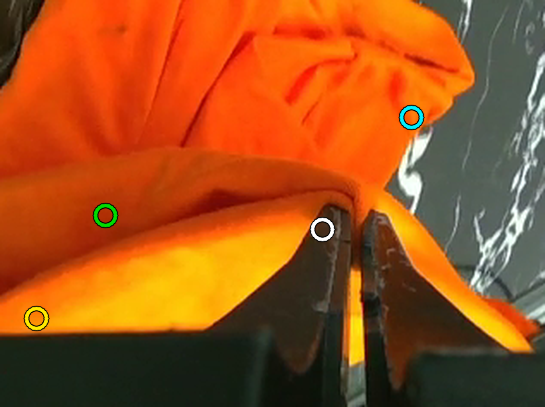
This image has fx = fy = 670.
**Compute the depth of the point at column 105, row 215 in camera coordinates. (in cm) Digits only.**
21.6

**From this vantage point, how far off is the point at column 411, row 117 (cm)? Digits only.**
33.5

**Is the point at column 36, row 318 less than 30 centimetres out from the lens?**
yes

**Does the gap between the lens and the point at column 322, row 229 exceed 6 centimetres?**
yes

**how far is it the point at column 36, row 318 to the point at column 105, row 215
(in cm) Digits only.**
3.5

